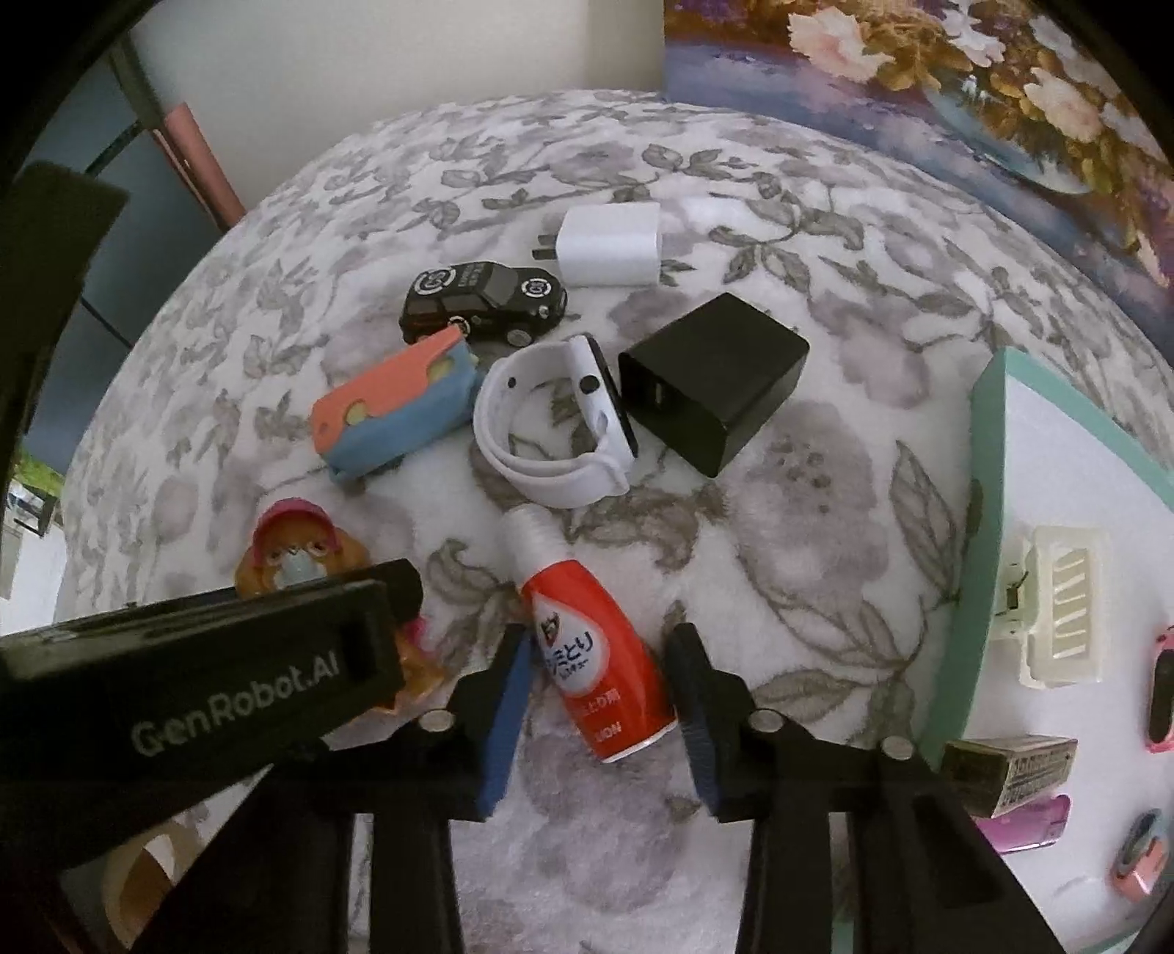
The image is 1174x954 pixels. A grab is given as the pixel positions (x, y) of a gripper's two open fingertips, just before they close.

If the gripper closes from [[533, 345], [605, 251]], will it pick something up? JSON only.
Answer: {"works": false, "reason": "finger_hits_object"}

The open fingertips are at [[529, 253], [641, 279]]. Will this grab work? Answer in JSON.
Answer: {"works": false, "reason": "finger_hits_object"}

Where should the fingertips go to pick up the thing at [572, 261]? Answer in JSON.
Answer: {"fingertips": [[595, 313], [664, 213]]}

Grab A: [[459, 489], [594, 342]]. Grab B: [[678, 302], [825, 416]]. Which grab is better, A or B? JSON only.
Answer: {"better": "A", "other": "off_balance"}

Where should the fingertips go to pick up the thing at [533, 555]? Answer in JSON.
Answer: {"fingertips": [[553, 338], [765, 455]]}

